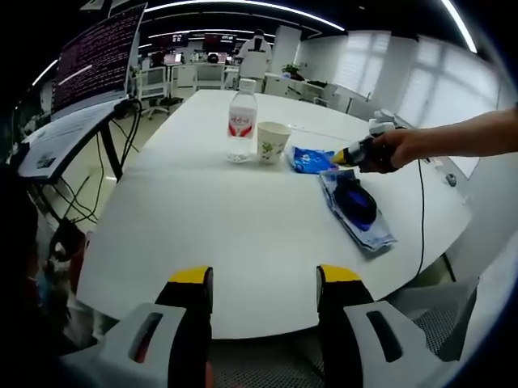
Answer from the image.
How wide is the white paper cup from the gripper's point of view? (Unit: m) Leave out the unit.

0.060

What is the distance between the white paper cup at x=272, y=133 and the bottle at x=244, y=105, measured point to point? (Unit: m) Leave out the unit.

0.081

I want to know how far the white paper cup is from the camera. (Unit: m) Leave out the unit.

0.328

